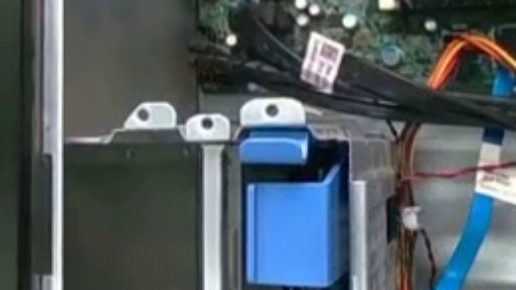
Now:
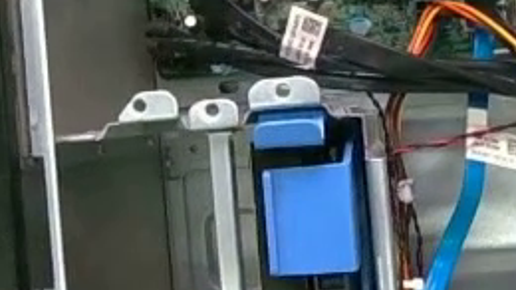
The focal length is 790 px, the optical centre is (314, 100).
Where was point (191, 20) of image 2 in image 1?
[232, 39]
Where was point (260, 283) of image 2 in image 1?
[241, 289]
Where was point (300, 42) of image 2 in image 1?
[319, 67]
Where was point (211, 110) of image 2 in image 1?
[206, 123]
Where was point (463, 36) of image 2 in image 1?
[492, 72]
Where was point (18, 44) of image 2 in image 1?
[39, 51]
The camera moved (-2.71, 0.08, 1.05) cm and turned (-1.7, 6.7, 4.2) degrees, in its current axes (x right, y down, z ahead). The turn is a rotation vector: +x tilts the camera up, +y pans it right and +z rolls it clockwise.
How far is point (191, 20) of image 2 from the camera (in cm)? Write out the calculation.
In image 1: (232, 39)
Lens distortion: small
Corrected for the turn = (232, 39) rotated by (1.7, -6.7, -4.2) degrees = (132, 24)
Shift in x = 132 - 191 = -59 px
Pixels from centre = 132 - 314 = -182 px
Depth = (focal length * move right - pixels from centre * move ahead) / shift = (790 * (-2.71) - (-182) * 1.05) / (-59) = (-2140.9 - (-191.1)) / (-59) = -1949.8 / (-59) = 33.0 cm
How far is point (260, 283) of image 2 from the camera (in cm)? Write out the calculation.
In image 1: (241, 289)
Lens distortion: small
Corrected for the turn = (241, 289) rotated by (1.7, -6.7, -4.2) degrees = (161, 276)
Shift in x = 161 - 260 = -99 px
Pixels from centre = 161 - 314 = -153 px
Depth = (focal length * move right - pixels from centre * move ahead) / shift = (790 * (-2.71) - (-153) * 1.05) / (-99) = (-2140.9 - (-160.65)) / (-99) = -1980.25 / (-99) = 20.0 cm
